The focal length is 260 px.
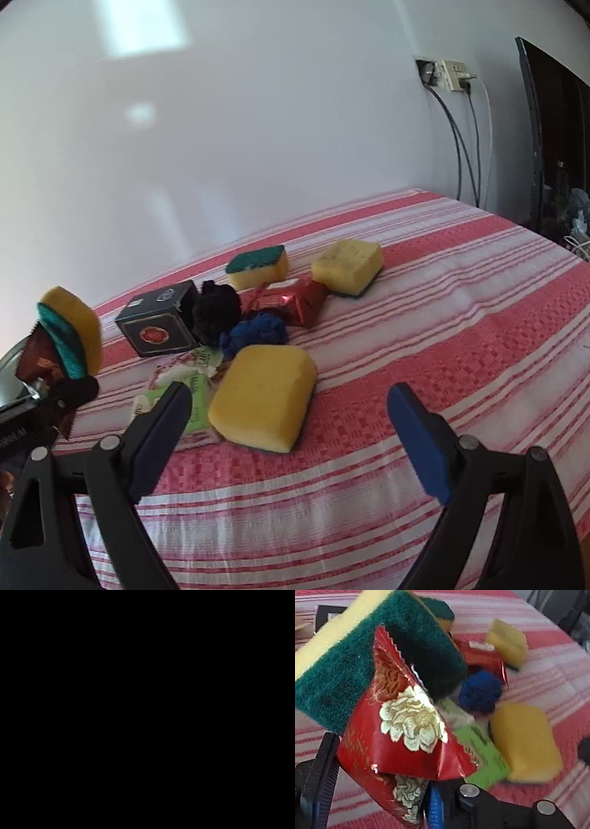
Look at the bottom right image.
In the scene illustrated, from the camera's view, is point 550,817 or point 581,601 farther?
point 581,601

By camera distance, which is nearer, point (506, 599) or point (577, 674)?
point (577, 674)

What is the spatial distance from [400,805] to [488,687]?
186 mm

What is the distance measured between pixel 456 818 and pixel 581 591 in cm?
89.5

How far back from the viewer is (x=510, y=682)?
0.355 metres

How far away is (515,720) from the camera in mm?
241

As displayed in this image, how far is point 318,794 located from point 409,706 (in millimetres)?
41

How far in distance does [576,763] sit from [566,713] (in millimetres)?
85

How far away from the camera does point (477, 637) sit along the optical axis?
409 mm

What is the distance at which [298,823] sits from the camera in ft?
0.215

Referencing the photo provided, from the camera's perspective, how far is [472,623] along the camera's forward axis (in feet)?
1.420

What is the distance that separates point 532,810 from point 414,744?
4.7 cm

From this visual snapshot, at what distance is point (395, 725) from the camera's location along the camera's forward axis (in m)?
0.079

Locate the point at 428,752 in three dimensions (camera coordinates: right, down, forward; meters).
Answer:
(-0.004, 0.013, 0.078)

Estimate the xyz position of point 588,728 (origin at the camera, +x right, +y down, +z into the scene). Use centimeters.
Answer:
(22.3, 3.6, 35.3)

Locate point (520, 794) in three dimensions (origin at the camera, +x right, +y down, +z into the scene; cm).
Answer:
(7.8, 8.2, 23.9)

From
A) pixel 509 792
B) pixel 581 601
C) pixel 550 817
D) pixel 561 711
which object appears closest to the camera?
pixel 550 817

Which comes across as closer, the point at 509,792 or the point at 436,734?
the point at 436,734

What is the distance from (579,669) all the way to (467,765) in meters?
0.481

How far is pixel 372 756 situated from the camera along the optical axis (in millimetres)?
78

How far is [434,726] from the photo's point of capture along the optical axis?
7.8cm

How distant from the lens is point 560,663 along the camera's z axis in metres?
0.454

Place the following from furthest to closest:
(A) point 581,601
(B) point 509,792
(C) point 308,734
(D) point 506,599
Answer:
(A) point 581,601 → (D) point 506,599 → (B) point 509,792 → (C) point 308,734
